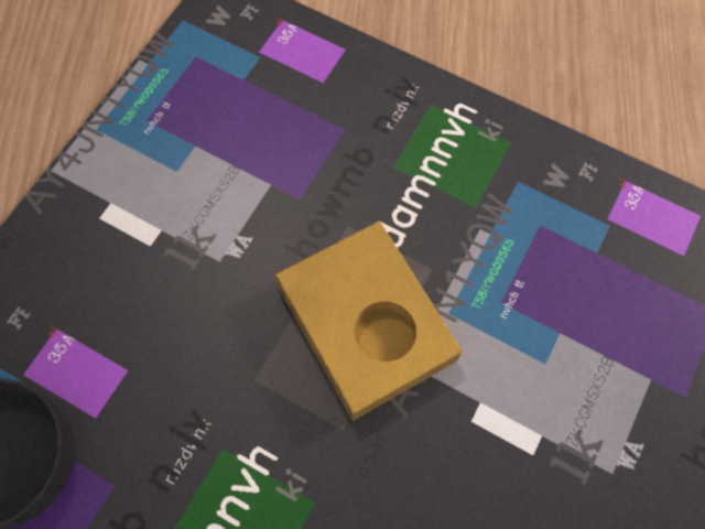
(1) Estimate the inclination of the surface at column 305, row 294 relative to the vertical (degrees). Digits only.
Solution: 90
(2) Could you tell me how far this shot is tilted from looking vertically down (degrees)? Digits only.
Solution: 21
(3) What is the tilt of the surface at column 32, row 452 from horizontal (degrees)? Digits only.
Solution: 0
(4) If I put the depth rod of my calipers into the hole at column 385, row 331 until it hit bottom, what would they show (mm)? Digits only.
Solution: 9
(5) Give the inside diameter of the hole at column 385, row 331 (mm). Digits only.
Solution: 23
